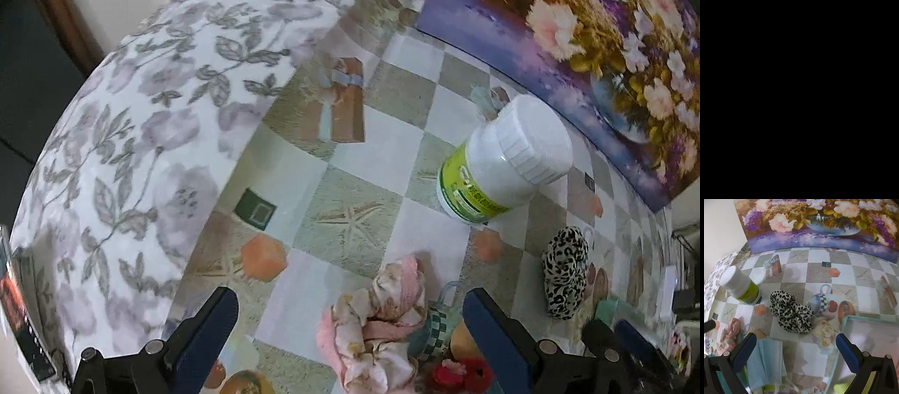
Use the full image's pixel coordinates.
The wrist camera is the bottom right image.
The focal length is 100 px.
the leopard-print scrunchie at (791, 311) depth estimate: 17.0 cm.
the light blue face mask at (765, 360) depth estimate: 12.4 cm.
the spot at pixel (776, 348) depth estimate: 14.7 cm.
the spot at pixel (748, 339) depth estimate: 8.0 cm.
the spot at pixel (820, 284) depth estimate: 22.0 cm.
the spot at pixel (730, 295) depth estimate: 25.0 cm.
